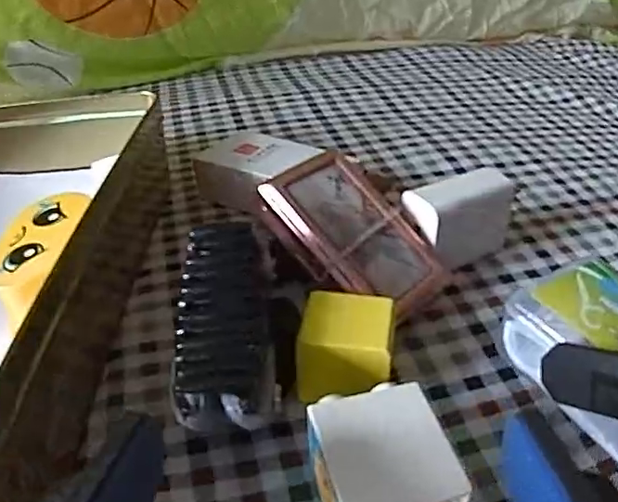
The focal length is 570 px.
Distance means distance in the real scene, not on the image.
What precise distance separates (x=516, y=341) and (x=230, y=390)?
93 mm

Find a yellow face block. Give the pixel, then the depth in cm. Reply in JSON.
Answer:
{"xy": [33, 242], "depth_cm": 19.7}

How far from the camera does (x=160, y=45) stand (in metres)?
0.43

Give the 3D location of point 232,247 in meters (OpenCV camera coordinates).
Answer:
(-0.024, -0.001, 0.180)

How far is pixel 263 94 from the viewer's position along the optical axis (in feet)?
1.38

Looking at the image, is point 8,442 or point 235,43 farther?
point 235,43

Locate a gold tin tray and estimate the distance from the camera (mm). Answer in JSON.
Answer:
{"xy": [43, 326], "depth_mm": 150}

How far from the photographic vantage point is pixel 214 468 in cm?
16.1

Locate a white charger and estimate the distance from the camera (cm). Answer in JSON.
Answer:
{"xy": [465, 214], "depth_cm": 22.1}

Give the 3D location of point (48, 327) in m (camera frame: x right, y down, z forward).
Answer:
(-0.077, 0.022, 0.153)

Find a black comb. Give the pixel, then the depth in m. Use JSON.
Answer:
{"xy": [224, 321], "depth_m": 0.160}

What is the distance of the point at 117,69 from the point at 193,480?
374 millimetres

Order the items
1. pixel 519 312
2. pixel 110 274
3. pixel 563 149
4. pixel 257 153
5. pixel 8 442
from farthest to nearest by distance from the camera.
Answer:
pixel 563 149, pixel 257 153, pixel 110 274, pixel 519 312, pixel 8 442

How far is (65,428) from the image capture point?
15.8 centimetres

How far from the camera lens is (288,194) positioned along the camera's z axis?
0.691ft

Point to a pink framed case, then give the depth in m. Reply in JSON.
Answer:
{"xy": [349, 233], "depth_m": 0.210}

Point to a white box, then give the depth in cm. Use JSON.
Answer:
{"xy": [247, 168], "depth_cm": 26.9}

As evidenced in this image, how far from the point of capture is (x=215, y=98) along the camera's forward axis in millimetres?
416

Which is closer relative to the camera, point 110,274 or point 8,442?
point 8,442

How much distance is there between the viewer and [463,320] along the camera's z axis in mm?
213

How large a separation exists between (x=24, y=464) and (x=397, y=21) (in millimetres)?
477

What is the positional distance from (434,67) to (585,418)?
0.38 meters

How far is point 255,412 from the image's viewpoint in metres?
0.14
